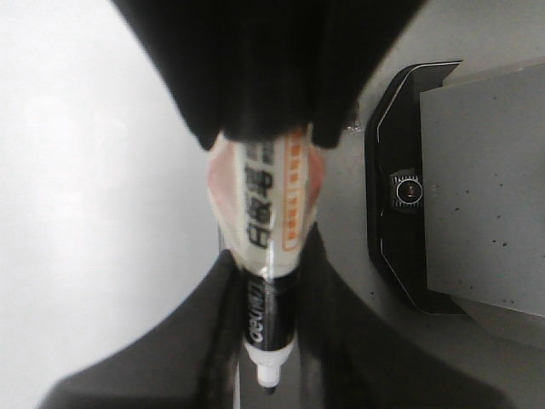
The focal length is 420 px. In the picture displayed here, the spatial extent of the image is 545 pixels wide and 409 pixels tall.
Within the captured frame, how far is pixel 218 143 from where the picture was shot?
3.58 inches

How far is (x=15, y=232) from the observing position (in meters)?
0.214

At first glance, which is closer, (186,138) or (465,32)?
(186,138)

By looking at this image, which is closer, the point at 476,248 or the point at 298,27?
the point at 298,27

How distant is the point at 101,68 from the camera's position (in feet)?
0.806

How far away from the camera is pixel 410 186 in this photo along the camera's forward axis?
823 millimetres

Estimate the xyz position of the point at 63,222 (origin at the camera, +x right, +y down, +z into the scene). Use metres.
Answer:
(-0.114, 0.019, 0.231)

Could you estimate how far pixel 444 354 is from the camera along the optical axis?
0.854 metres

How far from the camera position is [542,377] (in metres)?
0.828

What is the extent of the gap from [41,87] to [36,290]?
0.350ft

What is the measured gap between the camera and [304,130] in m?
0.083

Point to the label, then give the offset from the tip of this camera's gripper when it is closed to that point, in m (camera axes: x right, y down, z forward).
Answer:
(268, 205), offset (-0.001, -0.029, -0.026)

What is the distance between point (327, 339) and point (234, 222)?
0.107ft

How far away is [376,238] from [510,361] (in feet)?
1.149

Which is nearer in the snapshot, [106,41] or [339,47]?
[339,47]

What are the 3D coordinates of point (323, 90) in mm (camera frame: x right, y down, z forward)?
(9, -17, 76)

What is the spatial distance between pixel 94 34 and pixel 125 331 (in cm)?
17.5

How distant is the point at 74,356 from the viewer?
23.7 cm
